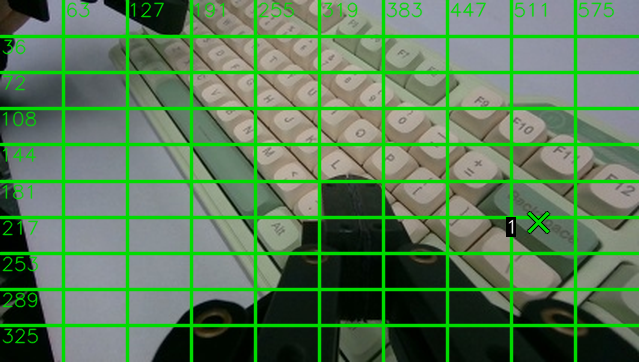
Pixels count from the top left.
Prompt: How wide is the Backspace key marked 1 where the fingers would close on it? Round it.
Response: 2 cm

